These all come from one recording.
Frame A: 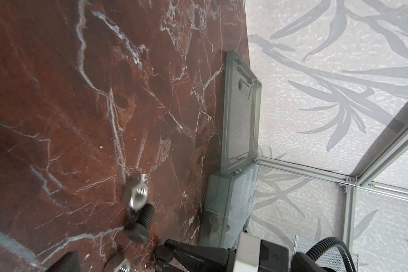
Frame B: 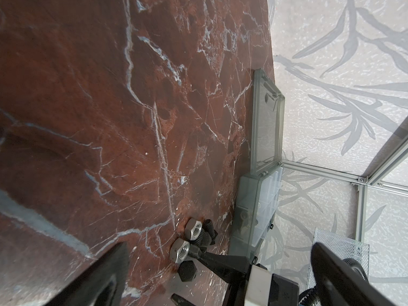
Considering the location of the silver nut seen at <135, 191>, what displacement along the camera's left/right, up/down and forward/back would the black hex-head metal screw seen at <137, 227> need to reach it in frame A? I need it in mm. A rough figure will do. 2 mm left, 34 mm up, 1 mm back
